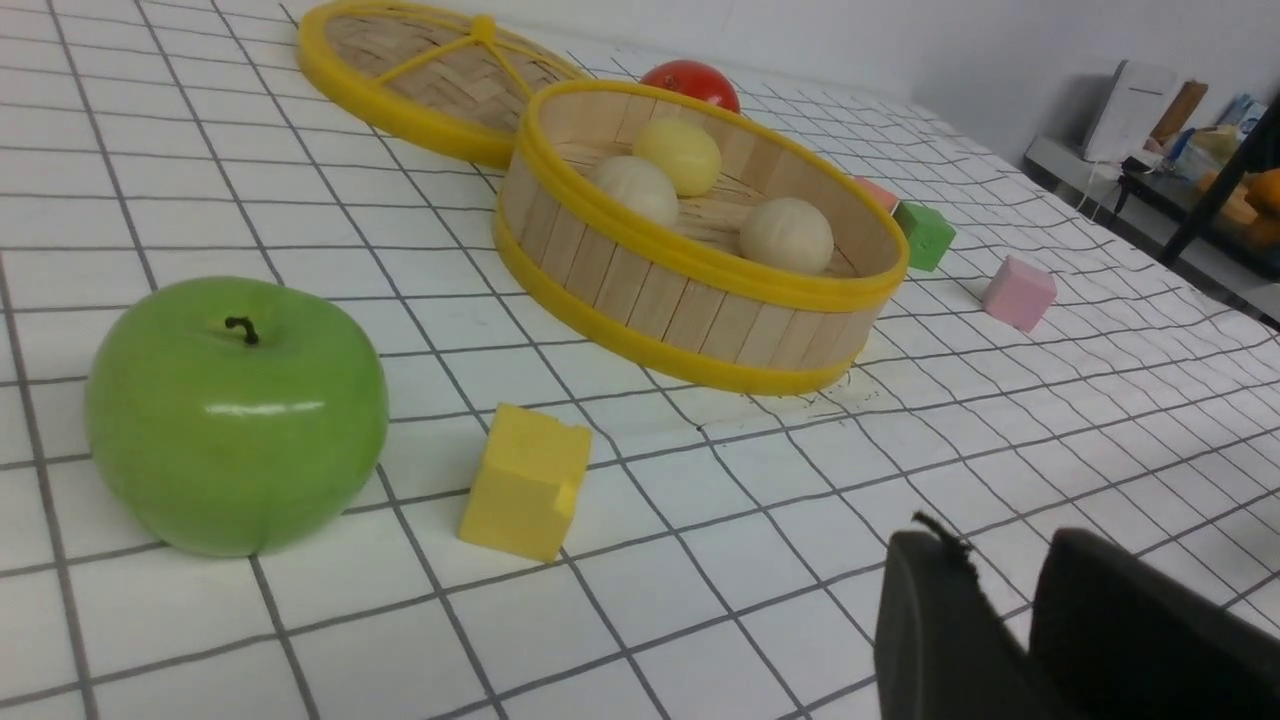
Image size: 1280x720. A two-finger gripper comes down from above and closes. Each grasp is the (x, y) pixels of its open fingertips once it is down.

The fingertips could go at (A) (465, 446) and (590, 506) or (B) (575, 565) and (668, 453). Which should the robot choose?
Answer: A

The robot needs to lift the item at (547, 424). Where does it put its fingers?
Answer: [[441, 476], [595, 520]]

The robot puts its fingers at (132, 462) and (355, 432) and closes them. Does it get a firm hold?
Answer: No

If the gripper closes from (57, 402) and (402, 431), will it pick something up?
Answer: Yes

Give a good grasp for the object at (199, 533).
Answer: [[56, 402], [403, 438]]

